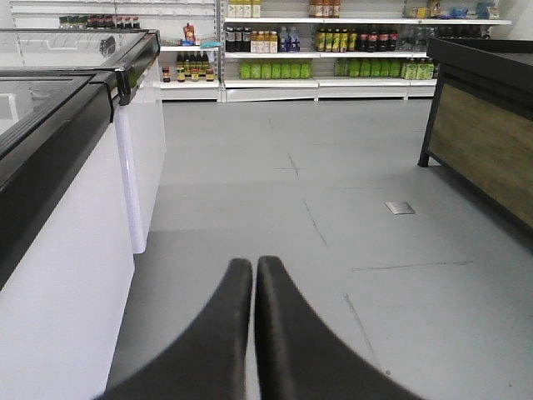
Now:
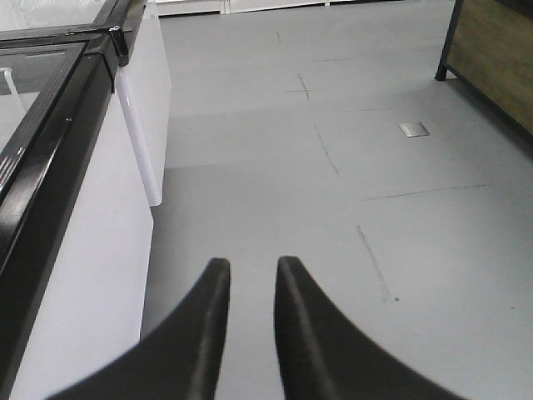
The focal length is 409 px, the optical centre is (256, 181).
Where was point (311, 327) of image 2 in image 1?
on the gripper
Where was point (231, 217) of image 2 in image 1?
[214, 280]
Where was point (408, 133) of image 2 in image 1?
[394, 211]
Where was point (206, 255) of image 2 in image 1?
[185, 317]
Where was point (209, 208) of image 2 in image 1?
[192, 271]
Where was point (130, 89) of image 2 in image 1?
[127, 130]
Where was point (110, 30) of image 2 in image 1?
[115, 70]
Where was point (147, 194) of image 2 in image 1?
[132, 237]
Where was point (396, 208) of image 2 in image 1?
[384, 279]
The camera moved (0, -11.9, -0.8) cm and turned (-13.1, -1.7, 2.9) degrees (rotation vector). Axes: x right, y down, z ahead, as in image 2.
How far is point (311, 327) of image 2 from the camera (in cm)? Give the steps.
Same point in image 1: it moves with the camera, so can't triangulate
Depth ≈ 7.8 cm
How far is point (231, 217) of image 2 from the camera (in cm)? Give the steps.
Same point in image 1: (214, 280)
Lens distortion: small
Corrected for the turn = (214, 280) rotated by (13.1, 1.7, -2.9) degrees = (230, 186)
Shift in y = 186 - 217 = -31 px
Pixels from centre = 186 - 181 = 5 px
Depth = (focal length · move down - pixels from centre · move ahead) / shift = (409 · (-11.9) - 5 · (-0.8)) / (-31) = (-4867.1 - (-4)) / (-31) = -4863.1 / (-31) = 156.9 cm
